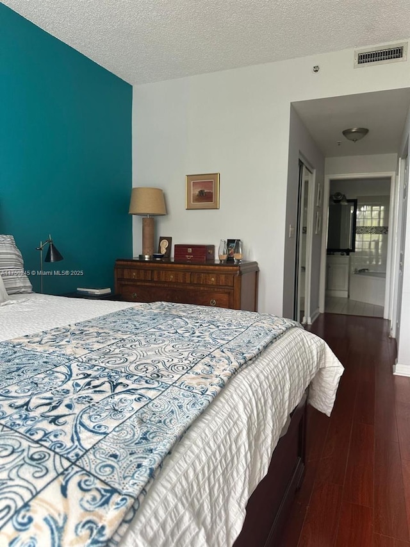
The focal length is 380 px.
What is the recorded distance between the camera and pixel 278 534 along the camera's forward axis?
1.40m

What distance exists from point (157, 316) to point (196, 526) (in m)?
1.06

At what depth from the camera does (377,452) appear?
2.01 m

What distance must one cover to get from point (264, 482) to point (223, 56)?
131 inches

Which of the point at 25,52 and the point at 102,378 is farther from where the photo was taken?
the point at 25,52

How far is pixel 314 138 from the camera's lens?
4.63 m

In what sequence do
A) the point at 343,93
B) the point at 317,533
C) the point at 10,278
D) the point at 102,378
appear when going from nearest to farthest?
the point at 102,378
the point at 317,533
the point at 10,278
the point at 343,93

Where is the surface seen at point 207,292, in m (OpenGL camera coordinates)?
(0.02, -0.17, -3.36)

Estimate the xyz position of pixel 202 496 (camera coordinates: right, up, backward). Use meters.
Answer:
(-0.01, -0.40, -0.67)

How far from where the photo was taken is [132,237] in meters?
4.16

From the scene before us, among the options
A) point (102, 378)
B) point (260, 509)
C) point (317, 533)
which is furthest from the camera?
point (317, 533)

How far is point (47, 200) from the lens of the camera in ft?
9.87

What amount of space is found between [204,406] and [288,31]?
3.07 metres

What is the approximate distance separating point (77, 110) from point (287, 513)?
10.8 feet

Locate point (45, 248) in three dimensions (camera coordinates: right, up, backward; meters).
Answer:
(-1.25, 0.20, -2.98)

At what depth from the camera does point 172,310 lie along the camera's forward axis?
5.86 ft

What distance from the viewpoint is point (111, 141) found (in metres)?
3.77

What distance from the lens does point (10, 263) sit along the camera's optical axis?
2268 mm

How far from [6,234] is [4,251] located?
1.62 ft

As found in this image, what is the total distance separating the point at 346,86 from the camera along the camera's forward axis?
128 inches

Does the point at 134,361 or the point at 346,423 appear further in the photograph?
the point at 346,423

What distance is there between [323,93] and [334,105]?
0.82 feet

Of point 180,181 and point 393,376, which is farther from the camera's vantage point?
point 180,181
